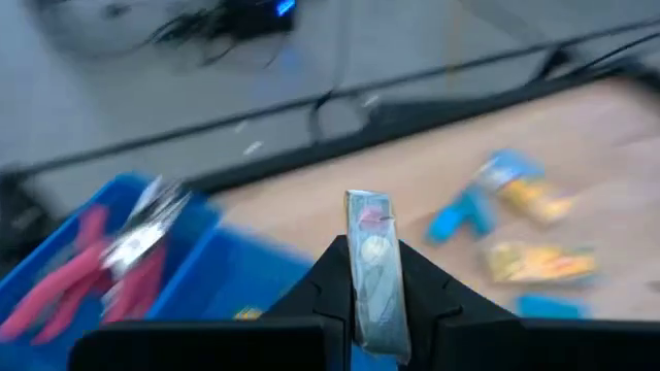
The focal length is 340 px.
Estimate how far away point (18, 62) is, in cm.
195.9
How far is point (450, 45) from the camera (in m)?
2.358
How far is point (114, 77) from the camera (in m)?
1.914
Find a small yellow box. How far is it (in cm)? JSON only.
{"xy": [541, 263], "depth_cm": 32.3}
